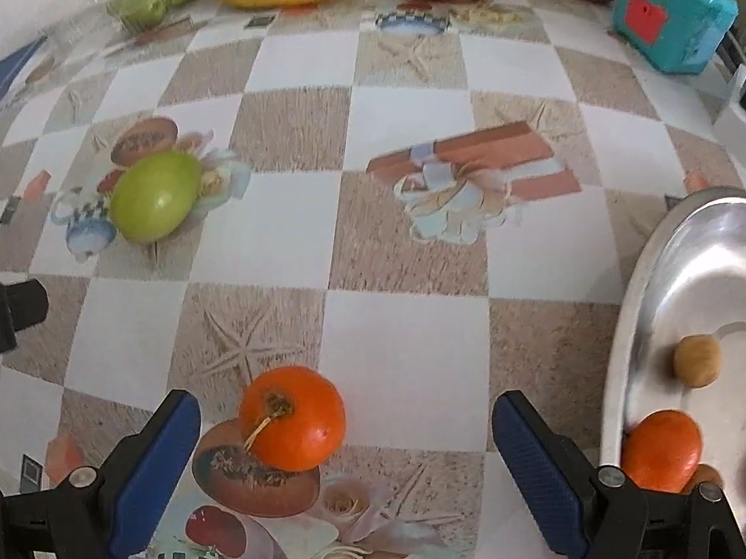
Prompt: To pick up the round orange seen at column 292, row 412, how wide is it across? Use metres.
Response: ~0.034 m

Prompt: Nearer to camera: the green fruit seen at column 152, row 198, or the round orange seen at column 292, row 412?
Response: the round orange

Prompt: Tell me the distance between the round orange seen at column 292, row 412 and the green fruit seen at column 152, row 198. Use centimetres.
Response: ~11.4 cm

